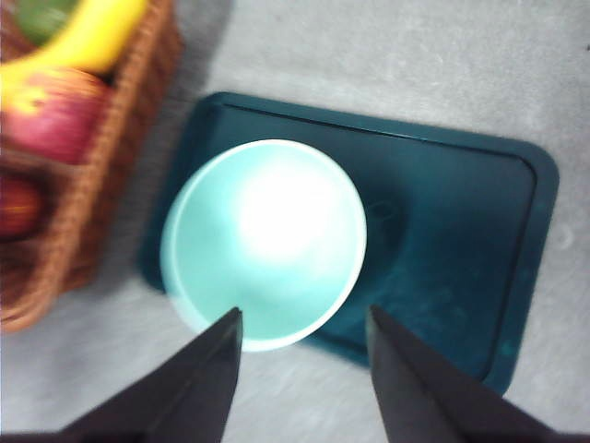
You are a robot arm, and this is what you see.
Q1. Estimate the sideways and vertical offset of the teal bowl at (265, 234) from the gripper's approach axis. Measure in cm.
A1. left by 2.7cm; down by 4.6cm

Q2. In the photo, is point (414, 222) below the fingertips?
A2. no

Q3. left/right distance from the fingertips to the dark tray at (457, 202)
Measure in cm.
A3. right by 10.0cm

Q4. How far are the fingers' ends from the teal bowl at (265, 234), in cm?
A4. 17.9cm

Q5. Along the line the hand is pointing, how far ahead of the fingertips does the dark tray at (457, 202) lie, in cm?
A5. 15.0cm

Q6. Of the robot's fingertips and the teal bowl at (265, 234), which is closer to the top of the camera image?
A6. the teal bowl at (265, 234)

